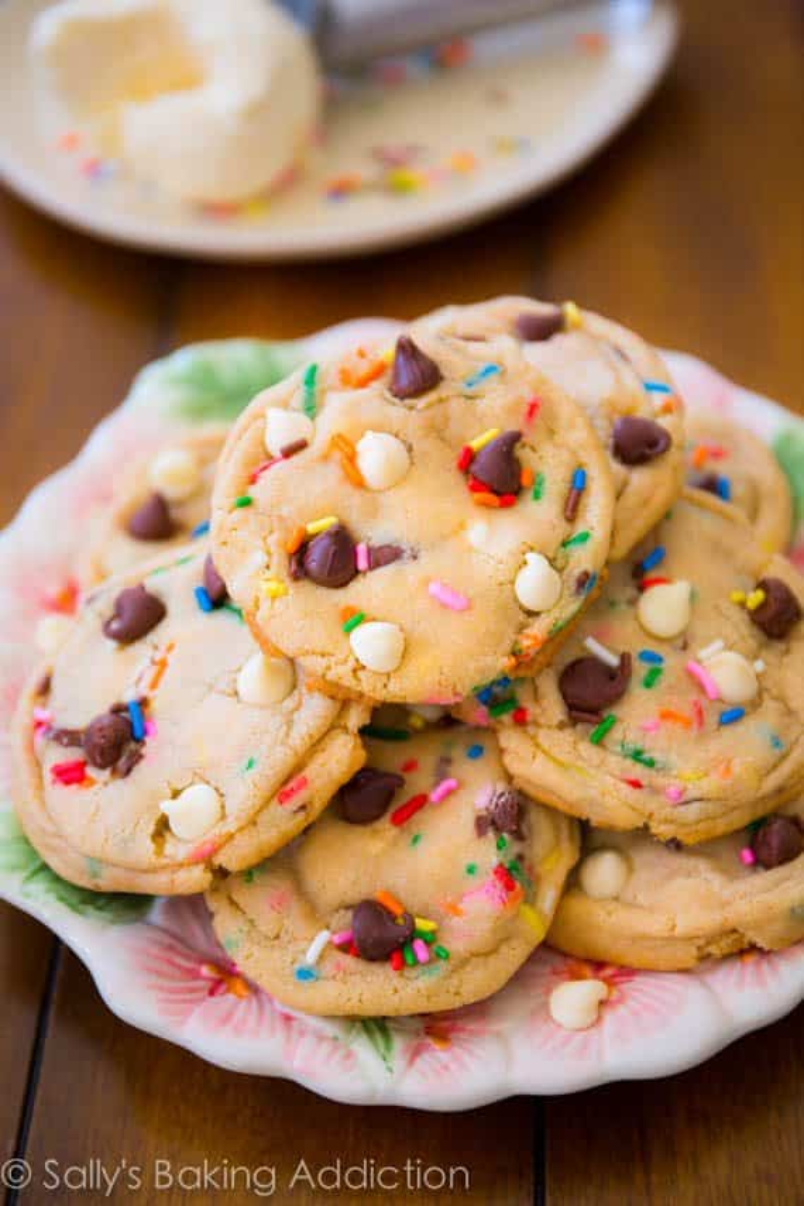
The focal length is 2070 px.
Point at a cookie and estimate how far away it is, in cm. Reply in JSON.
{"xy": [413, 516], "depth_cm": 37.6}
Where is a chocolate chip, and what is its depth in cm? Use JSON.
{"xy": [594, 683], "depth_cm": 37.6}
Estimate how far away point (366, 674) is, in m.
0.363
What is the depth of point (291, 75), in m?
0.534
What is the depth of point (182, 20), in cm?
54.0
